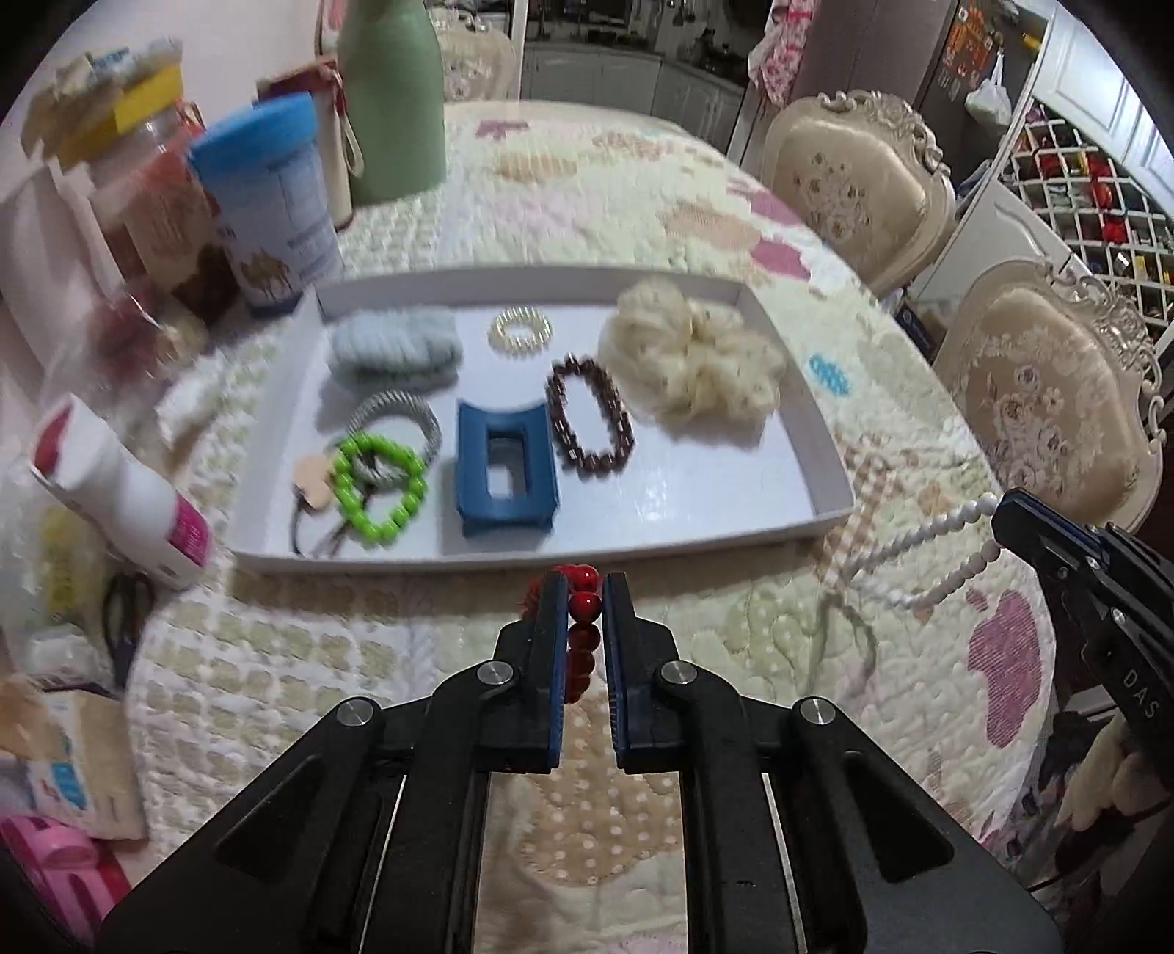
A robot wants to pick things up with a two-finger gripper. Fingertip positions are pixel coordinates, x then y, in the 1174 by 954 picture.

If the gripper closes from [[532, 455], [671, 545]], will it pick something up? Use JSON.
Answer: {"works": false, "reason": "finger_hits_object"}

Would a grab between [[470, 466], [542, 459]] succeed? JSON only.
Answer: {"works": false, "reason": "too_narrow"}

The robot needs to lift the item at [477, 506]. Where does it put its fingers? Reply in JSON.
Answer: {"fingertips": [[442, 484], [572, 475]]}

